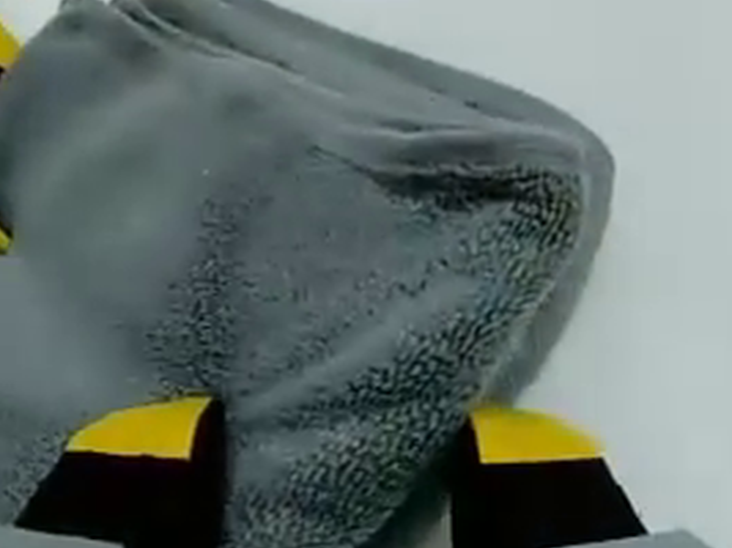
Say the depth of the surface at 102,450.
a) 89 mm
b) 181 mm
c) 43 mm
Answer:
a)
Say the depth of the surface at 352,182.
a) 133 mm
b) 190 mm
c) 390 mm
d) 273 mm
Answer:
a)
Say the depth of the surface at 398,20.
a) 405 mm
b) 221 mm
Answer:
b)
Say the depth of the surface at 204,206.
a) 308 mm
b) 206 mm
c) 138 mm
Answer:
c)
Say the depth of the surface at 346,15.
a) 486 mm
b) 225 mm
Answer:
b)
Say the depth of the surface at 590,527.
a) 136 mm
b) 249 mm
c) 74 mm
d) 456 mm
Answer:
c)
